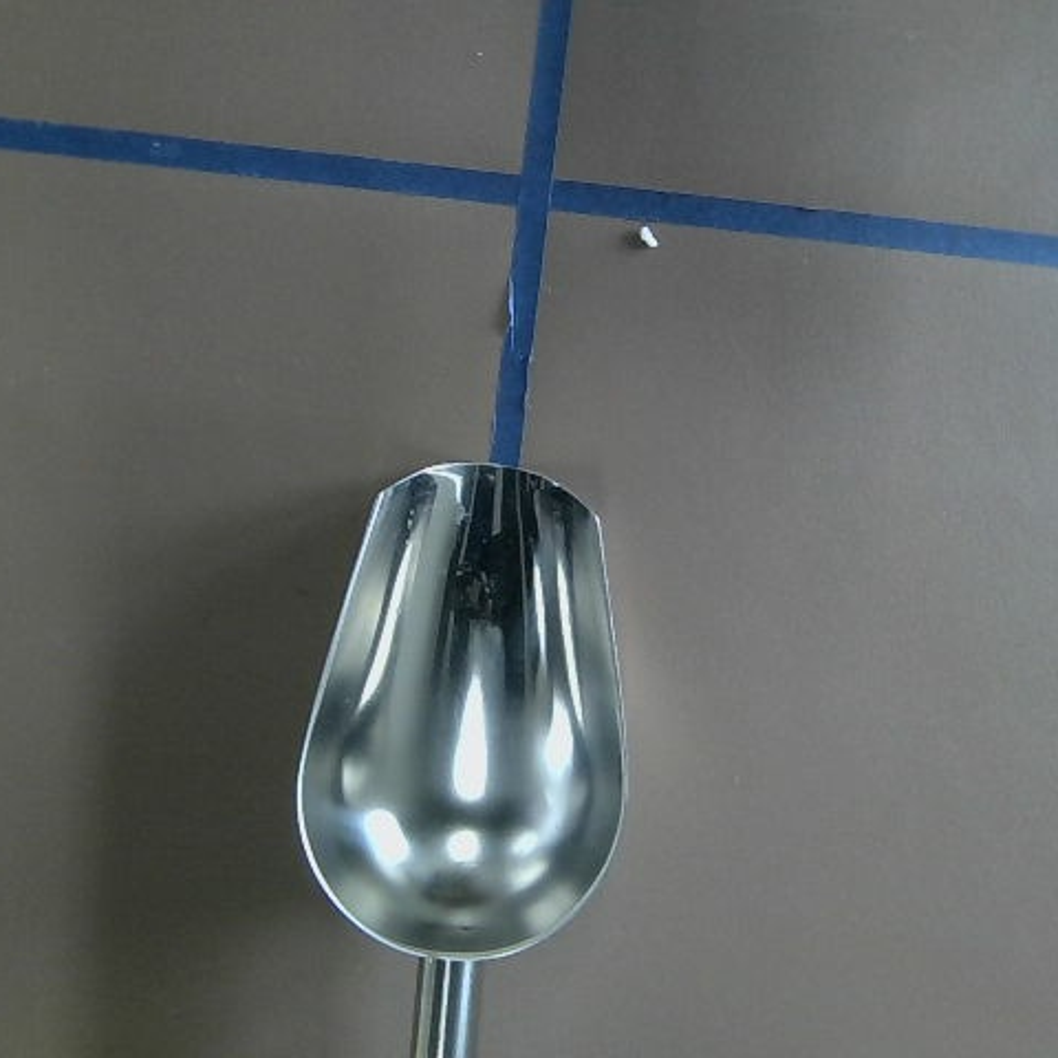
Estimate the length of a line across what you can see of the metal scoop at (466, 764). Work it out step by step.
True size ≈ 14.8 cm
Edge pixels: (416, 952), (543, 479)
Size in pixels = √((543 − 416)² + (952 − 479)²) = 490 px
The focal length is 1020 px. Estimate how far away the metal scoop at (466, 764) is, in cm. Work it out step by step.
Depth = focal length × true size ÷ size in pixels = 1020 × 14.8 ÷ 490 = 30.8 cm
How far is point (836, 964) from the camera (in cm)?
35.0
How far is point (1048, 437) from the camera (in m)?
0.340
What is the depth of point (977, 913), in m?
0.350
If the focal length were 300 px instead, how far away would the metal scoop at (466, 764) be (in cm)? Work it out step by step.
Depth = focal length × true size ÷ size in pixels = 300 × 14.8 ÷ 490 = 9.1 cm
